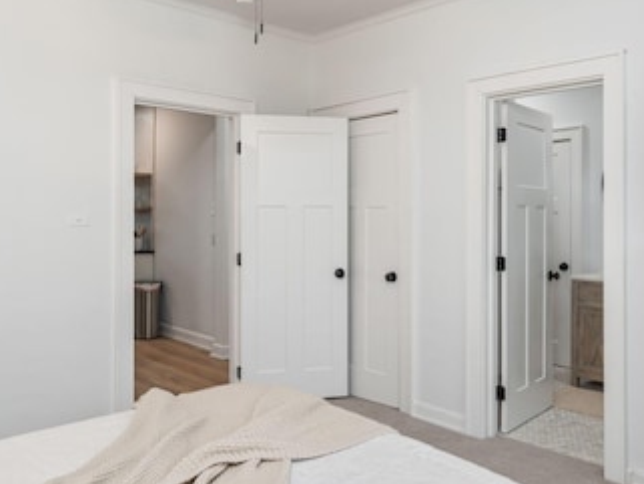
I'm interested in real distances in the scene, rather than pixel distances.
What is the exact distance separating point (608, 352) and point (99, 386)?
2737mm

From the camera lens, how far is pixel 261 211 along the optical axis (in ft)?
13.1

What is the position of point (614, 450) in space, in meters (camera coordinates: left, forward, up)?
(-1.44, 2.79, -1.02)

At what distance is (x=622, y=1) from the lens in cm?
266

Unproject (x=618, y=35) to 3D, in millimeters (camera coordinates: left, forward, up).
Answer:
(-1461, 2688, 1017)

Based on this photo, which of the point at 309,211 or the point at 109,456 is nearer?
the point at 109,456

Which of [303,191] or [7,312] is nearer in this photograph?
[7,312]

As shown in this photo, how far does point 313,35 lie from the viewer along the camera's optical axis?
14.1ft

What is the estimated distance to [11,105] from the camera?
10.1ft

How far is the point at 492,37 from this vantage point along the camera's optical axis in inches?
126

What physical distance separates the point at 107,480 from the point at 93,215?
6.78 ft

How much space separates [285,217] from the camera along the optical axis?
4.03 m

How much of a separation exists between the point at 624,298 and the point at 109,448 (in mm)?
2313

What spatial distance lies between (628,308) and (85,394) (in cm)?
291

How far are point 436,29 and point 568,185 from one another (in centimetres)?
195

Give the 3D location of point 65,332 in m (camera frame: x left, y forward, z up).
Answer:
(1.38, 3.30, -0.48)

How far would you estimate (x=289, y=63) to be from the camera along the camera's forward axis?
427 centimetres

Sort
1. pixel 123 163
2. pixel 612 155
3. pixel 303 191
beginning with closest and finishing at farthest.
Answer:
pixel 612 155, pixel 123 163, pixel 303 191

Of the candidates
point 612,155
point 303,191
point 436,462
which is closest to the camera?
point 436,462

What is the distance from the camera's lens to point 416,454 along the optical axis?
5.75 ft

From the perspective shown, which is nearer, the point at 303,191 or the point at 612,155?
the point at 612,155

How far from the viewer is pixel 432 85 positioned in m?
3.55

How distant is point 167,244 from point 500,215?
156 inches
